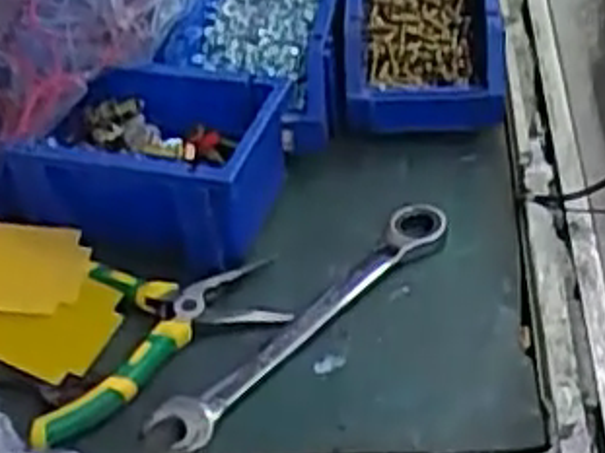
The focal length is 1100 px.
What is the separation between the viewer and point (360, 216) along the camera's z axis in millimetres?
657

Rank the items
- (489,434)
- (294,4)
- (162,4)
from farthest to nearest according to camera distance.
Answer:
(294,4), (162,4), (489,434)

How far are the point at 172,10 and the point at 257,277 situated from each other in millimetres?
172

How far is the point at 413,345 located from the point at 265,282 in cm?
9.3

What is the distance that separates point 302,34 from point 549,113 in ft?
0.594

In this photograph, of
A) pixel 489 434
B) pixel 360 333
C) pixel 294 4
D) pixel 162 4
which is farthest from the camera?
pixel 294 4

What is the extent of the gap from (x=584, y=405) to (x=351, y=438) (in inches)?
4.92

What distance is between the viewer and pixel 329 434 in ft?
1.761

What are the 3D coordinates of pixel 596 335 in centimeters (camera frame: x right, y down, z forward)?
(16.1, 6.0, 59.3)

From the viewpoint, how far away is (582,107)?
0.734 m

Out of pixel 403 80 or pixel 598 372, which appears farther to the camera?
pixel 403 80

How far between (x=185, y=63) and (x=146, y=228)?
13.2cm

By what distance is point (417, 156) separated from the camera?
0.708m

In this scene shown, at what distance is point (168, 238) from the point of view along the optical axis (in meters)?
0.628

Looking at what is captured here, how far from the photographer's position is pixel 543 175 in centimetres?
63.4

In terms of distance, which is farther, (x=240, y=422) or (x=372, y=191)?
(x=372, y=191)

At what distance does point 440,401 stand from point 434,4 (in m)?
0.326

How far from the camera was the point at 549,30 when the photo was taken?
82.6 centimetres

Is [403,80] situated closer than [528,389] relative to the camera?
No

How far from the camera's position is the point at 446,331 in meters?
0.587

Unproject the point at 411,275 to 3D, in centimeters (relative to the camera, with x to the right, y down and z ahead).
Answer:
(6.2, 2.7, 61.8)

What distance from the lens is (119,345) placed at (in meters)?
0.592

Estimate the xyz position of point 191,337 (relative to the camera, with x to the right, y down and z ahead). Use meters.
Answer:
(-0.057, 0.058, 0.595)
